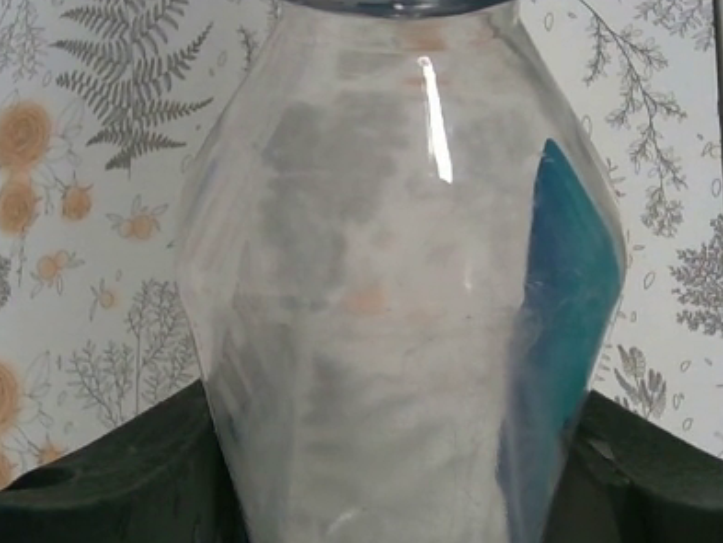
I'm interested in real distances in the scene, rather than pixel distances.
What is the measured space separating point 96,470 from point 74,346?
1.114ft

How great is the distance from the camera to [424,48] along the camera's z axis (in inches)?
2.71

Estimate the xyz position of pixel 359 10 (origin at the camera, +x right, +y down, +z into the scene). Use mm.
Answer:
(0, -25, 67)

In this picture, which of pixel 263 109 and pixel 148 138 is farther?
pixel 148 138

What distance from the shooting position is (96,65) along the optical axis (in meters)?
0.408

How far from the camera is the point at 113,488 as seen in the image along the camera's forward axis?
0.071 m

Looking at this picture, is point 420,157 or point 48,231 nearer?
point 420,157

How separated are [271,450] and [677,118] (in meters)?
0.296

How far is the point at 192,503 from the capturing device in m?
0.081

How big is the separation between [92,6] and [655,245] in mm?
333

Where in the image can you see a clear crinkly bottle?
(363, 308)

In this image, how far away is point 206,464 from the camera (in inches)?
3.42

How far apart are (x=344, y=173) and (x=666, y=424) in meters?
0.282

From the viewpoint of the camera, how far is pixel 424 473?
0.086 m

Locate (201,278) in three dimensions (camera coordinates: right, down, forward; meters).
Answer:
(-0.018, 0.001, 0.084)

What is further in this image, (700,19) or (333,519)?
(700,19)

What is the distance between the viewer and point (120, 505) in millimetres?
64

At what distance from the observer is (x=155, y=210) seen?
0.388 metres
